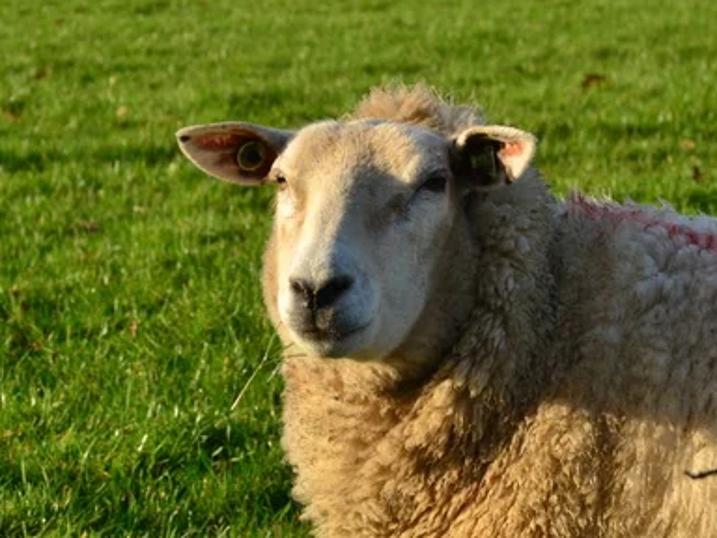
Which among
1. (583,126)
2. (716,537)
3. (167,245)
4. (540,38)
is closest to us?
(716,537)

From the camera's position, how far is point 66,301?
553 cm

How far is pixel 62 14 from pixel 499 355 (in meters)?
14.0

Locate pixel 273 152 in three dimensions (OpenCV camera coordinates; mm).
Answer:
(-216, -296, 3377)

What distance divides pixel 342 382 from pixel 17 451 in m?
1.42

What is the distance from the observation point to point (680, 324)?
2.94 meters

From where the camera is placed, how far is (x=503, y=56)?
12531 millimetres

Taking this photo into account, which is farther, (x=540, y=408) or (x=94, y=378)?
(x=94, y=378)

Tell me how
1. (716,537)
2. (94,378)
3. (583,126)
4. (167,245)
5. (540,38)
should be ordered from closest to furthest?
(716,537) < (94,378) < (167,245) < (583,126) < (540,38)

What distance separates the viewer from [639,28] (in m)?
14.0

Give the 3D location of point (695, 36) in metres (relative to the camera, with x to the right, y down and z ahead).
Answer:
(3.41, -2.35, 13.33)

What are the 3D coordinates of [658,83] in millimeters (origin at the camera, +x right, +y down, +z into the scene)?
(2350, -1457, 10356)

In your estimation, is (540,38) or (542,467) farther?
(540,38)

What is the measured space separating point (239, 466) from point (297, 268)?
1.50 m

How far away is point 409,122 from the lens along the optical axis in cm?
330

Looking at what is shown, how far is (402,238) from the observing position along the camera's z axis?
292 centimetres

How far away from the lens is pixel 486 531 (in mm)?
2909

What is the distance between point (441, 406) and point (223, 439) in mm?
1423

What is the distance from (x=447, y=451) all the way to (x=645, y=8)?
13.7m

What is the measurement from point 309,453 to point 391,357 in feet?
1.26

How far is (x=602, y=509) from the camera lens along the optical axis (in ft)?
9.27

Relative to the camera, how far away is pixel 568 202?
3395 millimetres

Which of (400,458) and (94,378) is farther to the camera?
(94,378)
